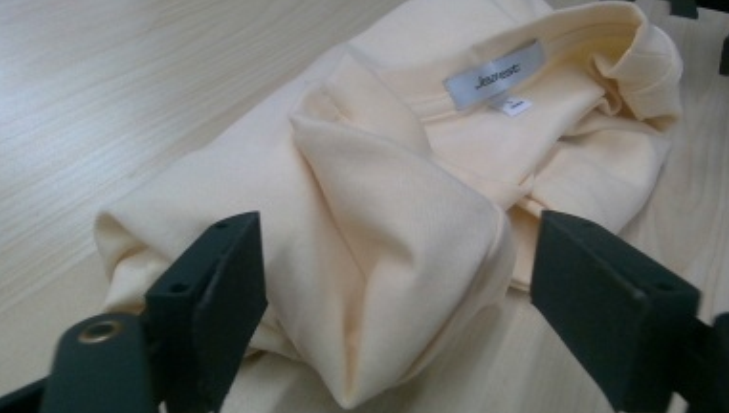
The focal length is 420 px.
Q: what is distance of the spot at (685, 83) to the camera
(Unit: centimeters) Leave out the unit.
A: 27.5
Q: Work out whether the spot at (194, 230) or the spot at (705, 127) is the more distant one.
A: spot at (705, 127)
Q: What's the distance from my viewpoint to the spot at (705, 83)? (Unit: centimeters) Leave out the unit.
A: 27.6
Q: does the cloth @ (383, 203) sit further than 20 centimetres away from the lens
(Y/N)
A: N
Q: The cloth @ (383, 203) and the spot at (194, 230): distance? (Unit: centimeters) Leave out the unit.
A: 4.7
